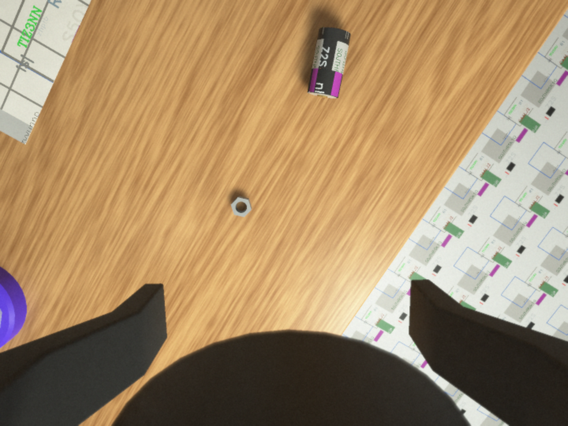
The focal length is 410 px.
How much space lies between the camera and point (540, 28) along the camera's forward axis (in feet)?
1.108

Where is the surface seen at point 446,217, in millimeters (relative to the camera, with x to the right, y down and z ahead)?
(401, 11, 1002)

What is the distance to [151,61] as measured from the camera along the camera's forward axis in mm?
340

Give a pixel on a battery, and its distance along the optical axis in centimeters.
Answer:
[329,62], 31.7 centimeters

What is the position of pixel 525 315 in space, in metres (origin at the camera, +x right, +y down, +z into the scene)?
(0.630, 0.267, 1.059)

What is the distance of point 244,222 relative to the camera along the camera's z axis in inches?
14.54

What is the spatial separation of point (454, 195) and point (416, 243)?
14.8 centimetres

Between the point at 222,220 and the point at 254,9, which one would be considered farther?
the point at 222,220

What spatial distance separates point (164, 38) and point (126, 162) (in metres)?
0.110

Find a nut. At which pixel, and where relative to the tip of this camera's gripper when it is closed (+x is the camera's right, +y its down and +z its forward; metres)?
(237, 210), offset (-0.043, -0.037, 0.218)

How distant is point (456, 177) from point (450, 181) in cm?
1.7

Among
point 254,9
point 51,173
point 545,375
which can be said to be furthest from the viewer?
point 51,173

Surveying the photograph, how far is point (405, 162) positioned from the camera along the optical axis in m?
0.360

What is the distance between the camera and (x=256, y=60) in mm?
340

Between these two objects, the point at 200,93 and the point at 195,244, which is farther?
the point at 195,244

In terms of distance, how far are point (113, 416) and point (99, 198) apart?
223 millimetres

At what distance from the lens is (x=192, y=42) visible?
1.106 feet

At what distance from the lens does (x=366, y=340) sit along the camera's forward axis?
1068 millimetres

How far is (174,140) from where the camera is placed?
1.159ft
